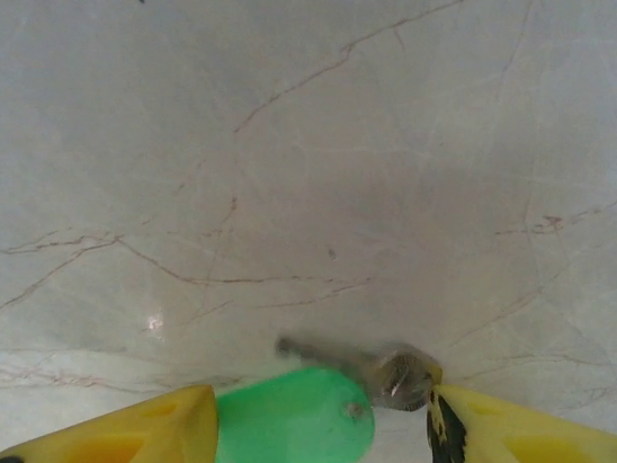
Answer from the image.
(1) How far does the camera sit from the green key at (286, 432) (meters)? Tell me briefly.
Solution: 0.092 m from the camera.
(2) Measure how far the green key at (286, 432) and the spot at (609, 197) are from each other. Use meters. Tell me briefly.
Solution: Around 0.076 m, point to point.
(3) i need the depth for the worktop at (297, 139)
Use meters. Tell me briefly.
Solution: 0.073 m, roughly.
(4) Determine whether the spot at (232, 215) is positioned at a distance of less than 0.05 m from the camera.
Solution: No
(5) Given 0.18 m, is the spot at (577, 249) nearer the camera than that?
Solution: Yes
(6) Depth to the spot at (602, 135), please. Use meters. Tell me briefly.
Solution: It's about 0.070 m away.
